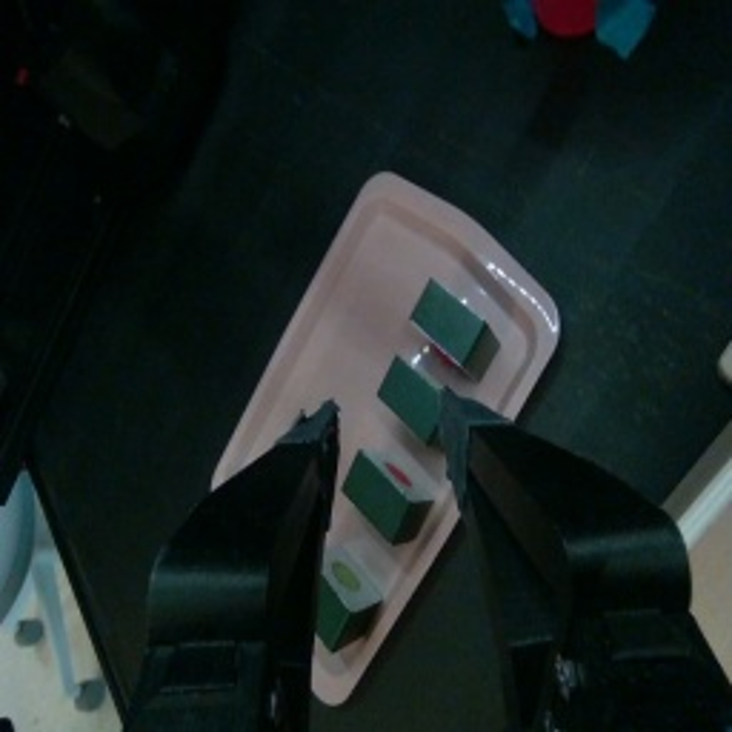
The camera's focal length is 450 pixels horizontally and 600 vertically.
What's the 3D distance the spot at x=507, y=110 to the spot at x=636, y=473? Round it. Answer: Roughly 18 cm.
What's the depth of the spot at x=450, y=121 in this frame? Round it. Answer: Roughly 30 cm.
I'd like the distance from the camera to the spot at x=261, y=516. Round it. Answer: Roughly 8 cm.
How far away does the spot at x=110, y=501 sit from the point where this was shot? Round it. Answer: Roughly 39 cm.
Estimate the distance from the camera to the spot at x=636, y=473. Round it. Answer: Roughly 21 cm.
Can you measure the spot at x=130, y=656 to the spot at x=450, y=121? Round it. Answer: Roughly 38 cm.
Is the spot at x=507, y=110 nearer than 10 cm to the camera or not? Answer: No.
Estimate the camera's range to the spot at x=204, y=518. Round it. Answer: Roughly 8 cm.
